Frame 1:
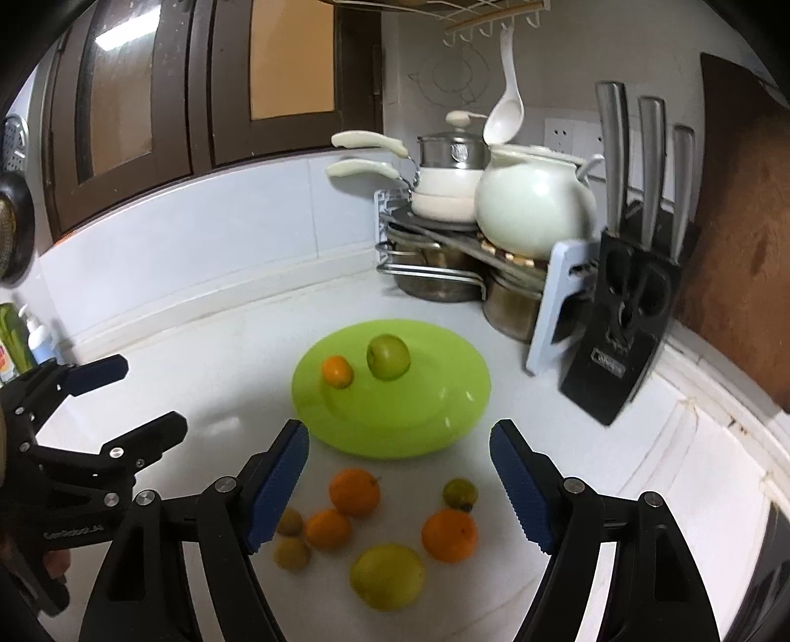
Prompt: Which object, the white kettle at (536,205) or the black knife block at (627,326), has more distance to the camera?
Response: The white kettle.

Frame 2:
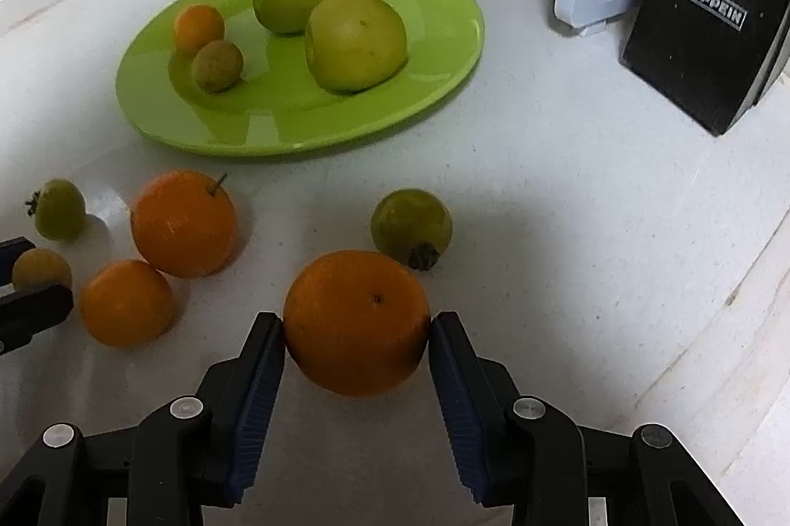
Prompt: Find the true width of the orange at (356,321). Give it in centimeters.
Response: 4 cm.

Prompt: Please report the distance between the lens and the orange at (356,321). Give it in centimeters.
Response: 11 cm.

